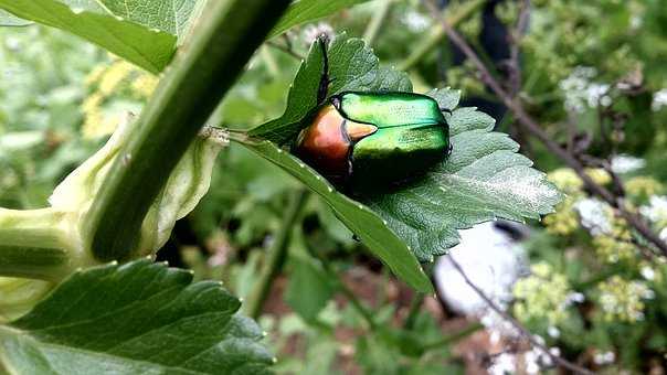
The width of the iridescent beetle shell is 1.3 centimetres.
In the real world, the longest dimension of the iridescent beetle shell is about 2.3 centimetres.
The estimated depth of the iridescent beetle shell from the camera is 16.7 centimetres.
